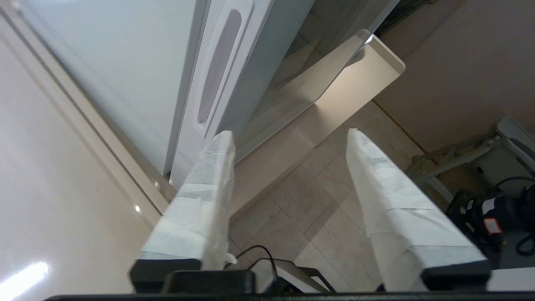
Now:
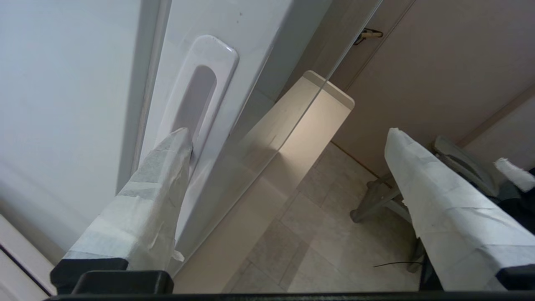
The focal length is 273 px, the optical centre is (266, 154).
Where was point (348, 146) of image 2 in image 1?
[398, 116]
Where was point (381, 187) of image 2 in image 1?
[426, 163]
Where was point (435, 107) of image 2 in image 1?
[509, 84]
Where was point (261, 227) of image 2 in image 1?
[287, 164]
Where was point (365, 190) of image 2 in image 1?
[408, 163]
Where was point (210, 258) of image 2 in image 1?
[241, 179]
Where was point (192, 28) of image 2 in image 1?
out of view
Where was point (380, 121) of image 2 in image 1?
[440, 93]
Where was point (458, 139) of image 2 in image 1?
[529, 122]
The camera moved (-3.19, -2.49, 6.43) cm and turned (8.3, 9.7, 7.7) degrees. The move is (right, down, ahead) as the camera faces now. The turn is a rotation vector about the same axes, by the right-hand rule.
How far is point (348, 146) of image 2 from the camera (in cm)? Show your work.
Same point in image 1: (398, 116)
Lens distortion: small
With the camera's turn undone = (398, 116) rotated by (-8.3, -9.7, -7.7) degrees = (340, 144)
Disparity in x = 340 - 348 = -8 px, too small to triangulate
Depth by eye ≈ 216.6 cm
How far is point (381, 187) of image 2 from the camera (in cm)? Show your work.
Same point in image 1: (426, 163)
Lens distortion: small
With the camera's turn undone = (426, 163) rotated by (-8.3, -9.7, -7.7) degrees = (373, 184)
Disparity in x = 373 - 381 = -8 px, too small to triangulate
Depth by eye ≈ 188.9 cm
